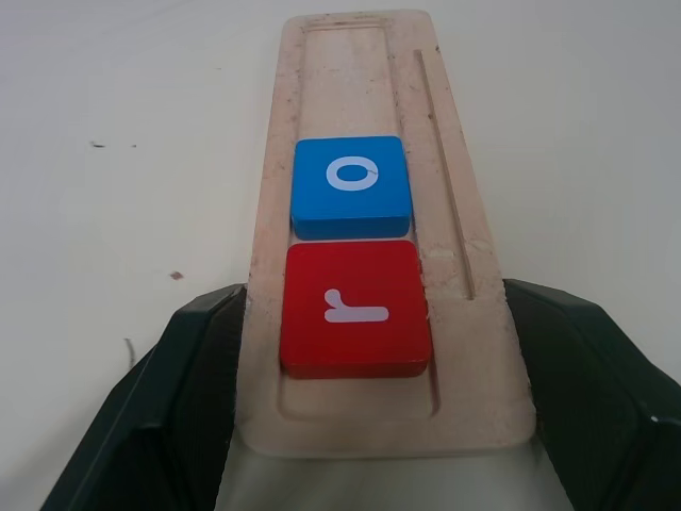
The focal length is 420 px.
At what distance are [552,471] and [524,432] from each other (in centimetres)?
1.2

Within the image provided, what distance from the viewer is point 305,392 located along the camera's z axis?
8.6 cm

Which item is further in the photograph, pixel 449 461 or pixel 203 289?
pixel 203 289

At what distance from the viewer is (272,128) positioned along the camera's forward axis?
13.2 centimetres

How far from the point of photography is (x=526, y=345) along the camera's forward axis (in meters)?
0.087

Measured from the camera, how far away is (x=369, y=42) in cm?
15.5

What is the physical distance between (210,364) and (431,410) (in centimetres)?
4.4

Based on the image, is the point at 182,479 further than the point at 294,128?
No

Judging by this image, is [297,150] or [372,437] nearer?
[372,437]

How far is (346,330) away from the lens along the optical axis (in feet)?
0.283

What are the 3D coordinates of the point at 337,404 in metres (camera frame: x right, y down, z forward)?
(0.000, 0.030, 0.085)

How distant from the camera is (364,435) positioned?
8.1 cm

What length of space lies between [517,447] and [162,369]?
68mm

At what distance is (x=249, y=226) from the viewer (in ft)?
0.417

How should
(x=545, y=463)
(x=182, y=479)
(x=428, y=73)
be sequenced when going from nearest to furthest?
(x=182, y=479) < (x=545, y=463) < (x=428, y=73)

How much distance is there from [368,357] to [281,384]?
19 millimetres

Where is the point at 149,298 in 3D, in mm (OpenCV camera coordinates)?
(-51, 11, 111)

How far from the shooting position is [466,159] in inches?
4.75

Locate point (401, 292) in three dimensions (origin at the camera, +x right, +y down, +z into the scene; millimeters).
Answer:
(13, 8, 91)

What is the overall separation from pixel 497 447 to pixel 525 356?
0.77 inches

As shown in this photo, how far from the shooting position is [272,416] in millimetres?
84

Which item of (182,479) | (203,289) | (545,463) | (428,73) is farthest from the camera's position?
(428,73)
